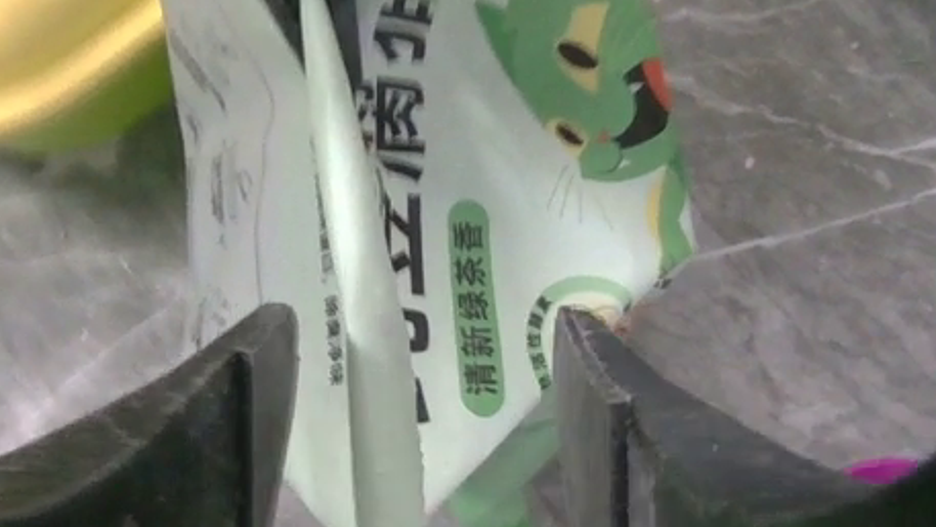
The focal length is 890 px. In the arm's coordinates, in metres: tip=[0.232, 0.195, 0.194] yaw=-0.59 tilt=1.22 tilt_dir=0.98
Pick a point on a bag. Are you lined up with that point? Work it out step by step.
Bag: pixel (498, 212)
Where the gripper would land if lowered straight down: (435, 392)
Error right in the picture ~ 0.016 m
Error up in the picture ~ 0.047 m
Picture right, in the arm's axes = (cos(yaw), sin(yaw)) = (cos(-0.59), sin(-0.59)) = (0.831, -0.556)
Picture up, in the arm's axes = (-sin(yaw), cos(yaw)) = (0.556, 0.831)
Move = error right * picture right + error up * picture up = 0.016 * (0.831, -0.556) + 0.047 * (0.556, 0.831) = (0.039, 0.030) m
Goal = tip + move = (0.232, 0.195) + (0.039, 0.030) = (0.271, 0.225) m
Distance to move = sqrt(0.039**2 + 0.030**2) = 0.049 m
Lined up (within 0.02 m)? 0.049 >= 0.02, so no
